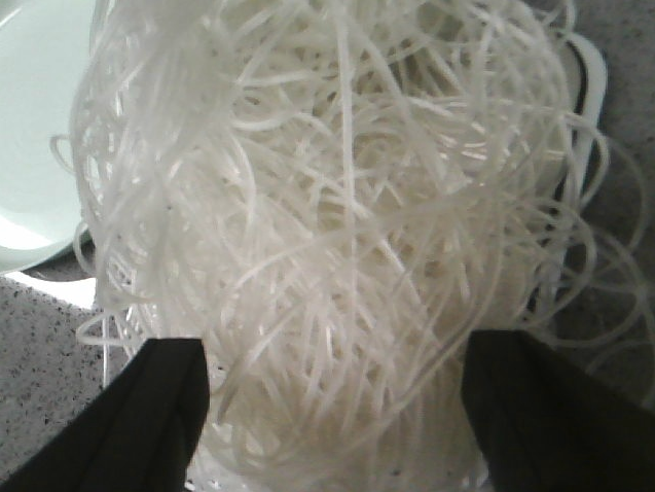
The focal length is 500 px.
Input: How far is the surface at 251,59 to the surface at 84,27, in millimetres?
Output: That's roughly 178 millimetres.
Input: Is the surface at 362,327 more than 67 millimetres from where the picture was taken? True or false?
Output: True.
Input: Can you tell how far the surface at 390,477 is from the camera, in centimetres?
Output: Around 13.8 centimetres.
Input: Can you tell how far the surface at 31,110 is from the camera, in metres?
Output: Its depth is about 0.285 metres.
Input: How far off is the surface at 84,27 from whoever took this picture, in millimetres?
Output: Its depth is about 280 millimetres.
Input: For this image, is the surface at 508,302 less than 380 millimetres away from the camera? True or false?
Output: True.
